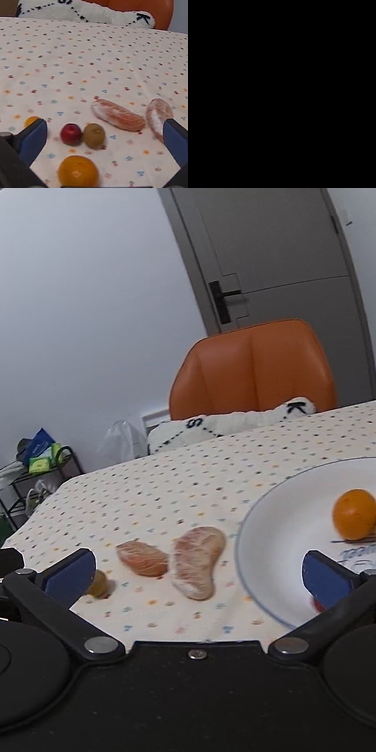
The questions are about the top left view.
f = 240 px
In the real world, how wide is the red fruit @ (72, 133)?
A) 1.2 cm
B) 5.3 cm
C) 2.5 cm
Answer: C
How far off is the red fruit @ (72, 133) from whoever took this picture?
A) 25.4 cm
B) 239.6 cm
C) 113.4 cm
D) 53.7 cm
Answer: A
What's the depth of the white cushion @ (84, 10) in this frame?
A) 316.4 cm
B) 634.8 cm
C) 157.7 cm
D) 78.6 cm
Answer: D
